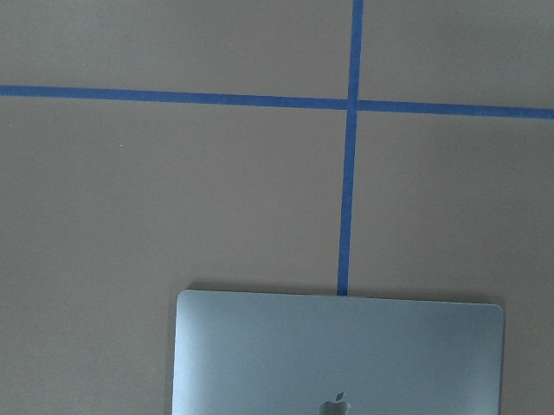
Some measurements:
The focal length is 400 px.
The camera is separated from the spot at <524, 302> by 384 millimetres.
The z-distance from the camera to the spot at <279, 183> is 390 millimetres.
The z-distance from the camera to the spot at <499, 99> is 384 millimetres.
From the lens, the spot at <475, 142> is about 385 millimetres away.
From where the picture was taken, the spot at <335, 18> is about 387 millimetres away.
